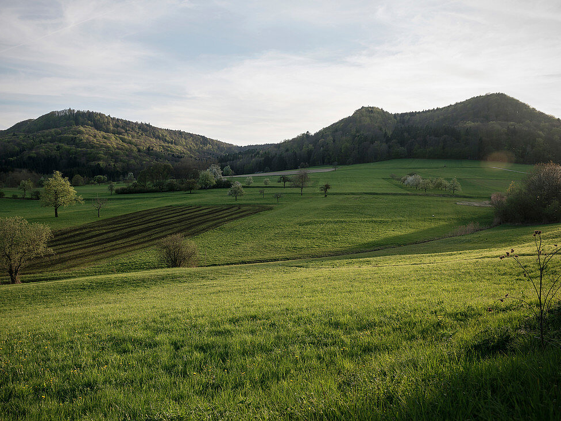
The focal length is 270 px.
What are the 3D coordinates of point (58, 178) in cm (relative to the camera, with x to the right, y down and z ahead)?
(-5867, -827, 7012)

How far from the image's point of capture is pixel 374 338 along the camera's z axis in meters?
6.38

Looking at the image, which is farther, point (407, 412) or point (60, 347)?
point (60, 347)

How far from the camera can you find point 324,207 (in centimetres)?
7451

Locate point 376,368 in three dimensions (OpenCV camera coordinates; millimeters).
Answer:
(1587, 2618, 4589)

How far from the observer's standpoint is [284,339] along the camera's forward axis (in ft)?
22.5

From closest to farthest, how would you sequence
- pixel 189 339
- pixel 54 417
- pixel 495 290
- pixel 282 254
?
pixel 54 417 → pixel 189 339 → pixel 495 290 → pixel 282 254

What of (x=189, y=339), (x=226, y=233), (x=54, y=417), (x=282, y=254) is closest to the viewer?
(x=54, y=417)

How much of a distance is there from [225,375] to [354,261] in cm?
2527

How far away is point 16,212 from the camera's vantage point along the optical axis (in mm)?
70765

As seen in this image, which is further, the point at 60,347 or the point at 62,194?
the point at 62,194

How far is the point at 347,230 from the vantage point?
2117 inches

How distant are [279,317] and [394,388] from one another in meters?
5.49

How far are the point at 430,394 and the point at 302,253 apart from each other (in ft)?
127

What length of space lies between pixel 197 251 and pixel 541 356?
3682 cm

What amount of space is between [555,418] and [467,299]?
761 centimetres

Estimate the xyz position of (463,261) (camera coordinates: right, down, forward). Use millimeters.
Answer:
(12761, 3554, 19626)

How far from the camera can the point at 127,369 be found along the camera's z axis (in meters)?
5.73

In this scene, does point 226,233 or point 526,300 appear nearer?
point 526,300

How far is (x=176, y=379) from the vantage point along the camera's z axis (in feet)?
16.7

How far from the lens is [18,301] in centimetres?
1963

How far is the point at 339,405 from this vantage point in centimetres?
353

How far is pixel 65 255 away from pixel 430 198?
289 feet
